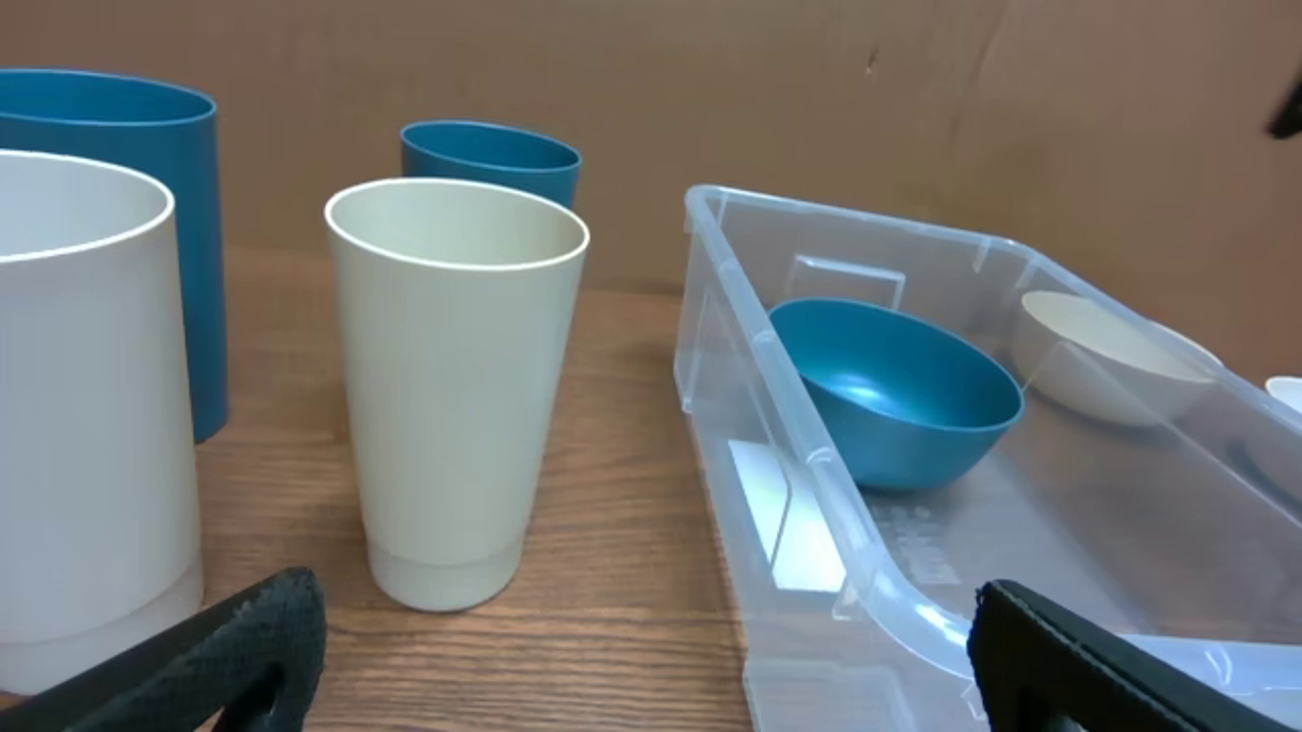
[request] Please compare the white bowl at column 1091, row 362 and the cream tumbler at column 440, row 507 and say which is nearer to the camera. Format: JSON
[reply] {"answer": "cream tumbler"}
[request] Of the container at column 1132, row 517 and the blue cup at column 436, row 159, which has the smaller depth? Format: JSON
[reply] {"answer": "blue cup"}
[request] What's the actual width across the white bowl at column 1091, row 362 in cm? Format: JSON
[reply] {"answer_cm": 6.1}
